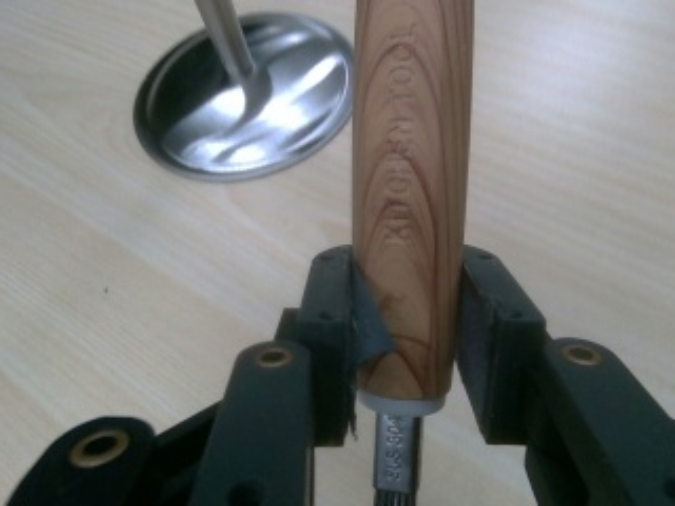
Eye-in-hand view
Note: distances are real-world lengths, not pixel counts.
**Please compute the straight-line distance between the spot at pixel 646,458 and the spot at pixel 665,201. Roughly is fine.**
In the real scene, the spot at pixel 646,458 and the spot at pixel 665,201 are separated by 221mm, point to point.

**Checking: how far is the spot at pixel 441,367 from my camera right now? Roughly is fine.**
The distance from the camera to the spot at pixel 441,367 comes out to 90mm.

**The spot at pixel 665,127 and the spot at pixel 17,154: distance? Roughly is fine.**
As the crow flies, the spot at pixel 665,127 to the spot at pixel 17,154 is 386mm.

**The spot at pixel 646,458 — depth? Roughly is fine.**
From where the picture was taken, the spot at pixel 646,458 is about 49mm away.

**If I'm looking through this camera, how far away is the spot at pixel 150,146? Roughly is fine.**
From the lens, the spot at pixel 150,146 is about 280mm away.

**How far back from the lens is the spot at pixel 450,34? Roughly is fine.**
The depth of the spot at pixel 450,34 is 80mm.

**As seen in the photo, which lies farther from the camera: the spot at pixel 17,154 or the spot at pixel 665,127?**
Depth comparison of the spot at pixel 17,154 and the spot at pixel 665,127: the farther is the spot at pixel 17,154.

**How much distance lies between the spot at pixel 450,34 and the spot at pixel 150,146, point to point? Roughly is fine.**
The spot at pixel 150,146 lies at a distance from the spot at pixel 450,34 of about 241mm.

